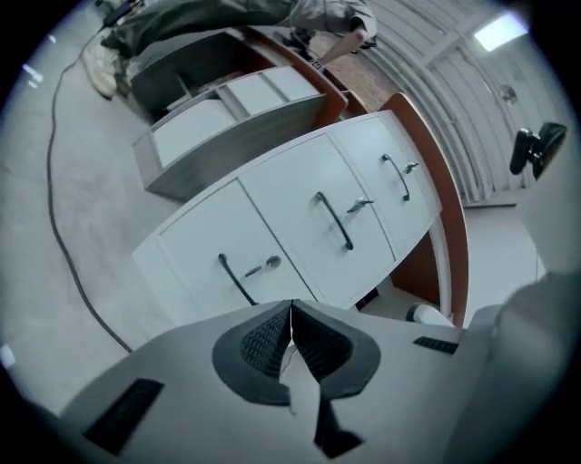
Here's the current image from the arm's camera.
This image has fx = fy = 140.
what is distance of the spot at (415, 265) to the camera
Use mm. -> 499mm
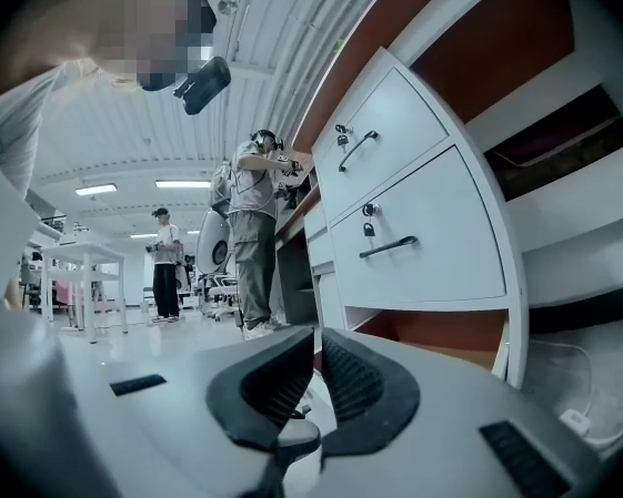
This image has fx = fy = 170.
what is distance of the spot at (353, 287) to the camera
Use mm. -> 338mm
